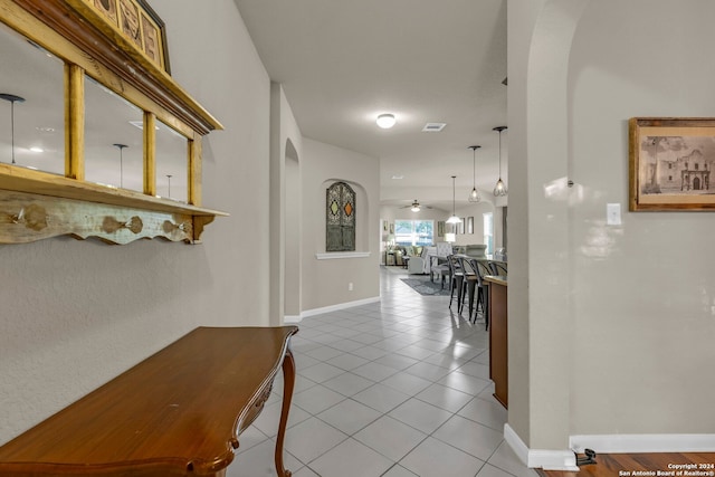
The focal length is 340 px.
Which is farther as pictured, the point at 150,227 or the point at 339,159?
the point at 339,159

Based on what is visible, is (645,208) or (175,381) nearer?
(175,381)

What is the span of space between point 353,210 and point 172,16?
4707mm

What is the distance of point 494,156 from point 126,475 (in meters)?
6.67

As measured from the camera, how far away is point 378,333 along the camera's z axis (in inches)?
163

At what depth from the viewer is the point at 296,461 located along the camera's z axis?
1.76 metres

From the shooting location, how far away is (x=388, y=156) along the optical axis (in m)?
6.25

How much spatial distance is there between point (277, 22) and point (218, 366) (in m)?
2.33

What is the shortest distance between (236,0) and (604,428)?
3.35 m

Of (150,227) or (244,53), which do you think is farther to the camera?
(244,53)

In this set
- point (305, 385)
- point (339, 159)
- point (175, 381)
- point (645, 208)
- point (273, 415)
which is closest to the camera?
point (175, 381)

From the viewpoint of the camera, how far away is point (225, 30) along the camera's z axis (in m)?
1.97

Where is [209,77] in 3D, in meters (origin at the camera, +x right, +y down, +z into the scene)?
(-0.77, -0.83, 1.74)

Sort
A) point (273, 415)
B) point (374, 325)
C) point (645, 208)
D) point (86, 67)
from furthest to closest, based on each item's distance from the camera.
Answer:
point (374, 325)
point (273, 415)
point (645, 208)
point (86, 67)

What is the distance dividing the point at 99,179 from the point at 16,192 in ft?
0.74

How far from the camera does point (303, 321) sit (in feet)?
15.7

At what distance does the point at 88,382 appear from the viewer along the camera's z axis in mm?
921

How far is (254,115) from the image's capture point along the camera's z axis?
2609mm

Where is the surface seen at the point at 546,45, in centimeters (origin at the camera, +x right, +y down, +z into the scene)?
(96, -98, 169)

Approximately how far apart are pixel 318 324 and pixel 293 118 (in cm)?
271

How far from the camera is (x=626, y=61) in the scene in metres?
1.82

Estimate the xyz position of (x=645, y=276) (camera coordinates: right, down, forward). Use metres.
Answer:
(1.57, 0.21, 1.83)

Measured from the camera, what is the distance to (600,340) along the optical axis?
183cm
